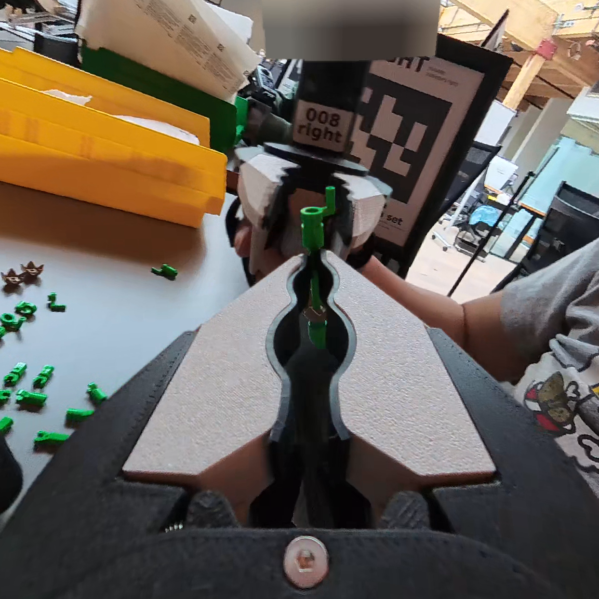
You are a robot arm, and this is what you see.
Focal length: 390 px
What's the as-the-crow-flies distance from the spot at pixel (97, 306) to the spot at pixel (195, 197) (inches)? 8.0 inches.
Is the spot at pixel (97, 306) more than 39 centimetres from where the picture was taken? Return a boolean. False
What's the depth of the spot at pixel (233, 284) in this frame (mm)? 417 millimetres.
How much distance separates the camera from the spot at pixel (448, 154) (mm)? 545 millimetres.
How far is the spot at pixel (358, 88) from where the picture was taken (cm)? 25.4 centimetres.
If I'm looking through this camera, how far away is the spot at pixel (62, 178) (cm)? 42.0 centimetres.
